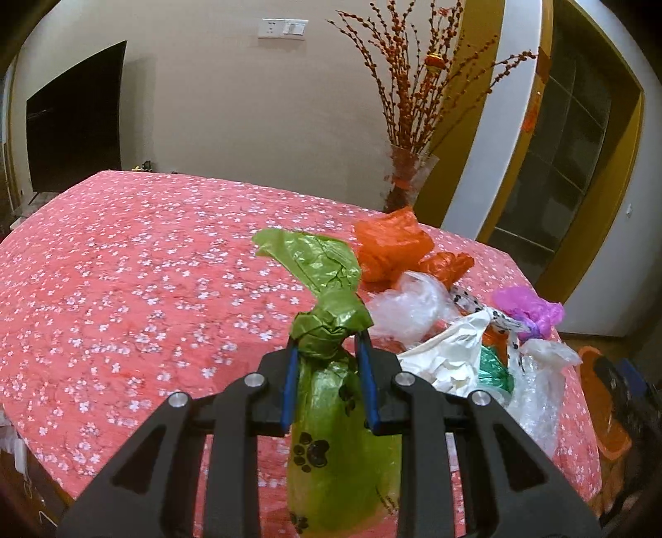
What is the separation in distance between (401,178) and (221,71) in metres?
0.776

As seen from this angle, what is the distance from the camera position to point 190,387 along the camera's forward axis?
17.0cm

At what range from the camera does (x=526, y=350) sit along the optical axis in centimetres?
20.4

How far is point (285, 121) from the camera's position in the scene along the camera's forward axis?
2.614 ft

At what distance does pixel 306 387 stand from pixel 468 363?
0.450 ft

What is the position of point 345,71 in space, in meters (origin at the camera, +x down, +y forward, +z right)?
(-0.676, 0.670, 0.054)

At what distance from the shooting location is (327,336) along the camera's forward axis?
98 millimetres

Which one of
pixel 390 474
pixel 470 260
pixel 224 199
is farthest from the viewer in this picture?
pixel 224 199

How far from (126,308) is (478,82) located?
109.6cm

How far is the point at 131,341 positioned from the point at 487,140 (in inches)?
44.06

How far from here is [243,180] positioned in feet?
3.102

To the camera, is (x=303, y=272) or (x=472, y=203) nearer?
(x=303, y=272)

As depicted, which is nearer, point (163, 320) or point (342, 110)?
point (163, 320)

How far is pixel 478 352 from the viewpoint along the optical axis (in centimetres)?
17.3

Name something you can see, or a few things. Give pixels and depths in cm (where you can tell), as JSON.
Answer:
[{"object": "red floral table", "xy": [124, 268], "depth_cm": 24.6}, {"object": "dark screen", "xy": [74, 132]}, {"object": "green paw-print bag", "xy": [340, 438], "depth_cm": 8.4}]

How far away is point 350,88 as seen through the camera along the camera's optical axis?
2.326 feet

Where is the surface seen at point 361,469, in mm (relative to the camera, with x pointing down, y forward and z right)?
(80, 78, 13)

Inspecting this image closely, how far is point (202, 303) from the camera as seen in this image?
243mm
